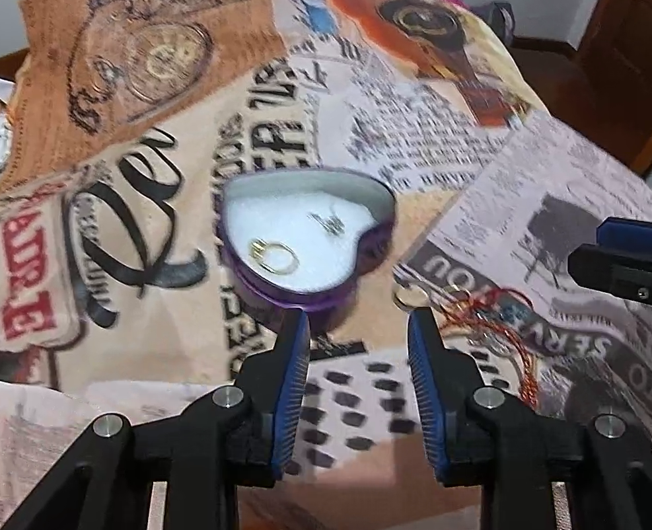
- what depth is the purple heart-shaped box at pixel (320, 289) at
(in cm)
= 17.8
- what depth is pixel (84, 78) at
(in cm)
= 41.5
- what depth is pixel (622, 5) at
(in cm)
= 125.5
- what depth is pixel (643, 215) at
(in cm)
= 26.3
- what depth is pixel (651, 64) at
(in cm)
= 123.0
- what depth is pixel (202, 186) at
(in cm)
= 26.2
